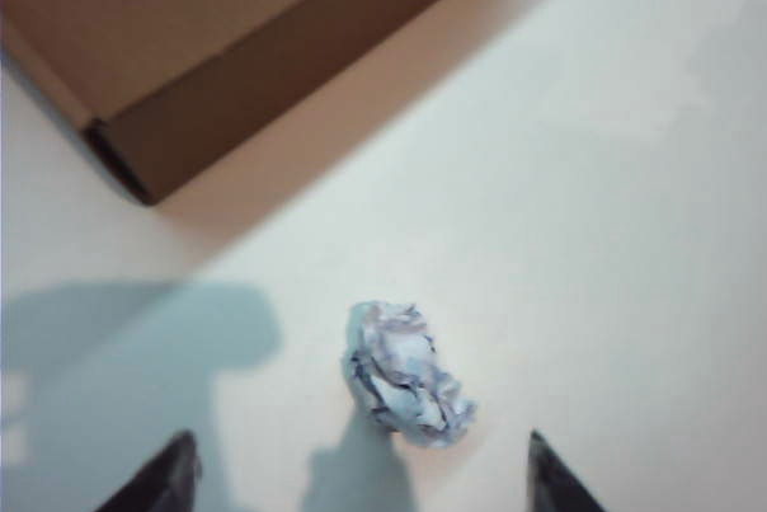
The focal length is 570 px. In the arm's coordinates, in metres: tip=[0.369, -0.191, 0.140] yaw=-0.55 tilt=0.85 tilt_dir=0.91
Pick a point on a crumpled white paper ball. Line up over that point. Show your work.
Crumpled white paper ball: at (406, 371)
Spot straight below the gripper: (347, 439)
Error right in the image ≈ 0.017 m
Error up in the image ≈ 0.021 m
Image right, in the arm's axes = (cos(yaw), sin(yaw)) = (cos(-0.55), sin(-0.55)) = (0.853, -0.523)
Image up, in the arm's axes = (-sin(yaw), cos(yaw)) = (0.523, 0.853)
Move = error right × image right + error up × image up = 0.017 × (0.853, -0.523) + 0.021 × (0.523, 0.853) = (0.025, 0.009) m
New position = tip + move = (0.369, -0.191) + (0.025, 0.009) = (0.394, -0.182) m
Length of the move = √(0.025² + 0.009²) = 0.027 m
Lined up before the move (within 0.02 m)? 0.027 ≥ 0.02, so no
